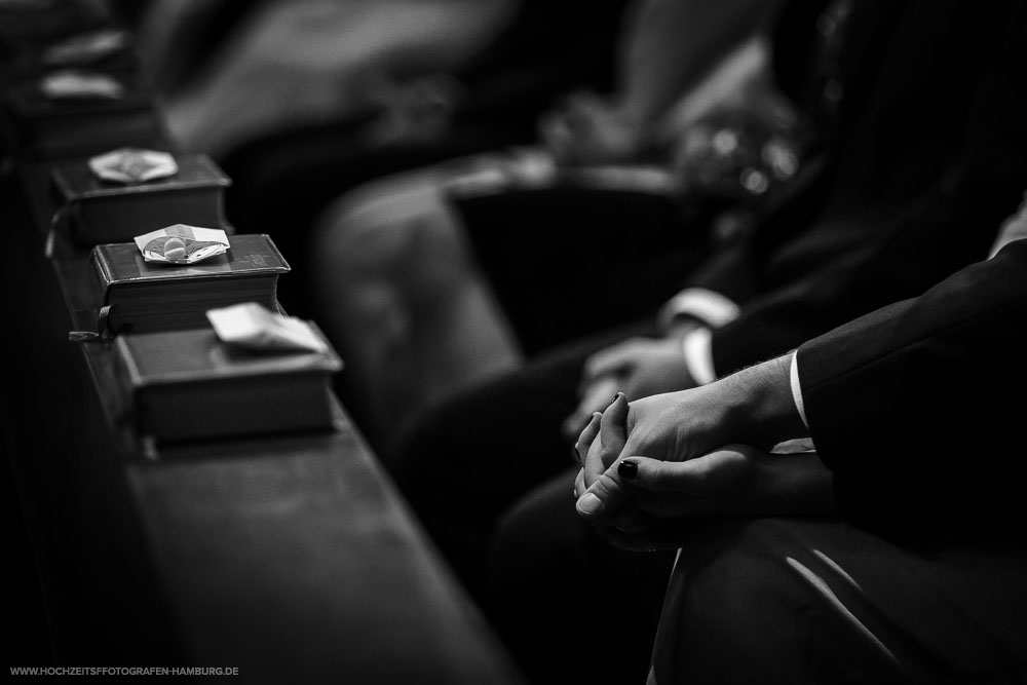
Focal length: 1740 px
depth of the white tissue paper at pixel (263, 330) About 121.2 centimeters.
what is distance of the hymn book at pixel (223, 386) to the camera That's 118.3 centimeters.
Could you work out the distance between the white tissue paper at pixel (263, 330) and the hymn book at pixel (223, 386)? roughly 5.3 centimeters
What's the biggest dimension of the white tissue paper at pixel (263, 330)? Approximately 8.7 centimeters.
